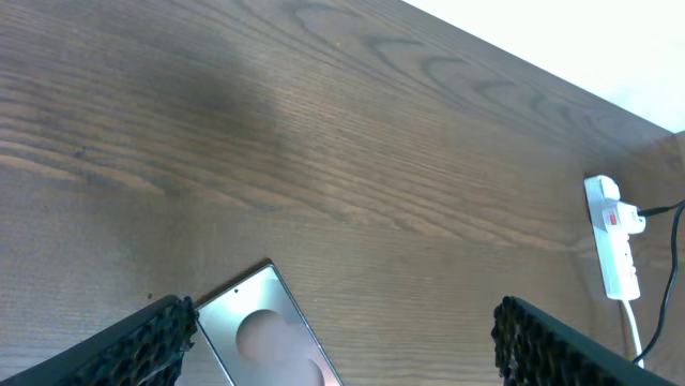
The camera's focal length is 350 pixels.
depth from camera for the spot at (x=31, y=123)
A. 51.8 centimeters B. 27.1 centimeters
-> B. 27.1 centimeters
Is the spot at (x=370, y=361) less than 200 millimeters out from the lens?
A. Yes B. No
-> B. No
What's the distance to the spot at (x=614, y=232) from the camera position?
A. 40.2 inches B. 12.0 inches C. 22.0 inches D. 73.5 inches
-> C. 22.0 inches
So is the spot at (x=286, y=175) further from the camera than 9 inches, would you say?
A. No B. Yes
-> B. Yes
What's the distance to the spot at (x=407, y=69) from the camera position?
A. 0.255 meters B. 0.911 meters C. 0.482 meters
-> C. 0.482 meters
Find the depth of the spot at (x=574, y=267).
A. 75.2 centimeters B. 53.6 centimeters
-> B. 53.6 centimeters
